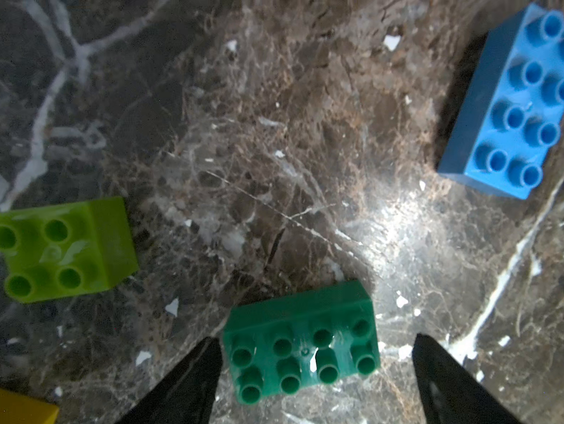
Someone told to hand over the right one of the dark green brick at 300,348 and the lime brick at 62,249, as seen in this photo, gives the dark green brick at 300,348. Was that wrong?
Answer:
no
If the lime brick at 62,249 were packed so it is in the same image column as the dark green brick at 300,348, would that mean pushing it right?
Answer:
yes
